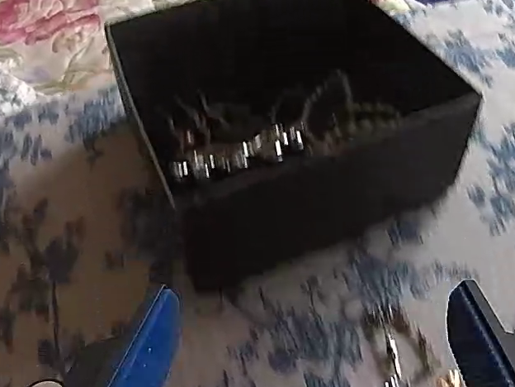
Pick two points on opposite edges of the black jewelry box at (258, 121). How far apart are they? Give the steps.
Real span ≈ 13.6 cm
Edge pixels: (151, 162), (434, 54)
Span in the image = √((434 - 151)² + (162 - 54)²) = 303 px
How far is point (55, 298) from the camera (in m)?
0.186
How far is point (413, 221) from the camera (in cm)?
22.1
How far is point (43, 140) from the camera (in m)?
0.250
